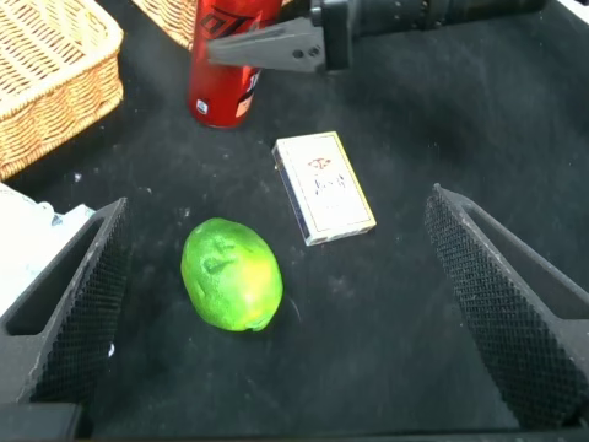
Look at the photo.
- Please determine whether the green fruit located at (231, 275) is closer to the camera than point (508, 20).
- yes
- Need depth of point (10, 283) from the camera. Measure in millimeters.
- About 175 mm.
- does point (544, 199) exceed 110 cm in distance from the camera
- no
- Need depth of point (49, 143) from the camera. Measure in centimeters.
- Maybe 29 cm.
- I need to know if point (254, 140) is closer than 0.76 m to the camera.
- yes
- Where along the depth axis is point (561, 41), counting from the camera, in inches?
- Approximately 24 in.
